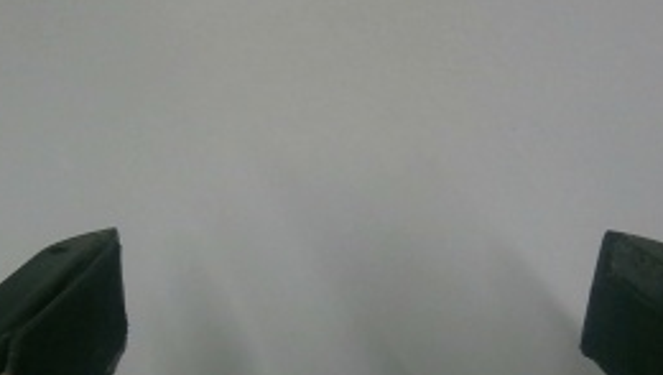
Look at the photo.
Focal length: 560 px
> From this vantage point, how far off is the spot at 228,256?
Approximately 6.2 in.
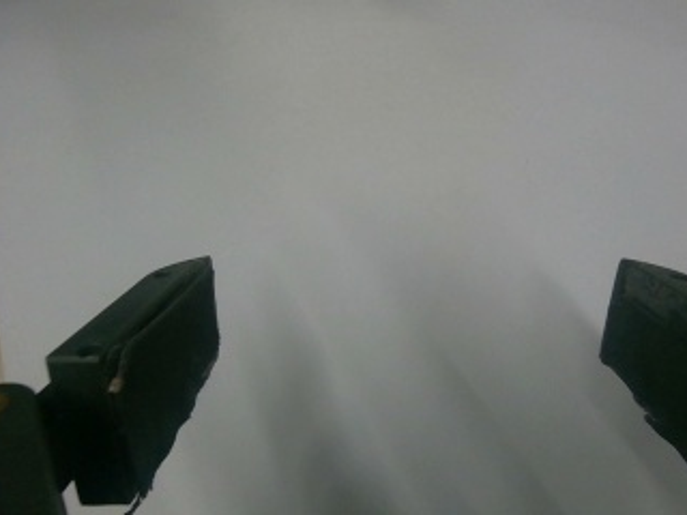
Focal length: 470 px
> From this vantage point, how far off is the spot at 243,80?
Approximately 8.7 in.
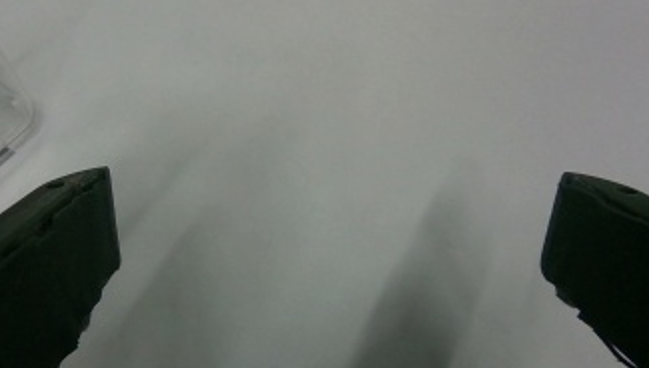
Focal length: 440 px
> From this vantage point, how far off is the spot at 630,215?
Approximately 2.9 in.
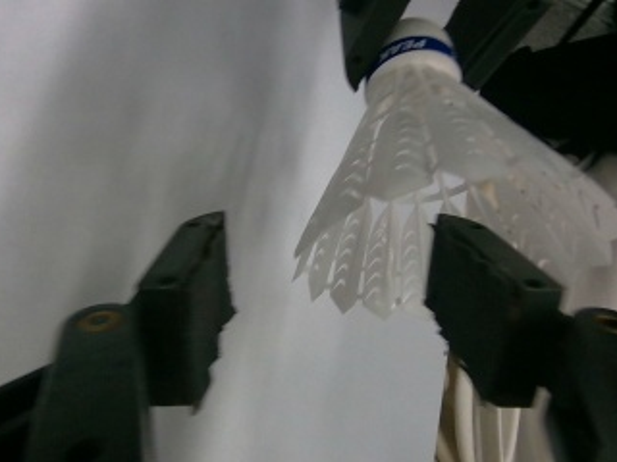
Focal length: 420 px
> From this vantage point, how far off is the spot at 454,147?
Approximately 3.5 in.
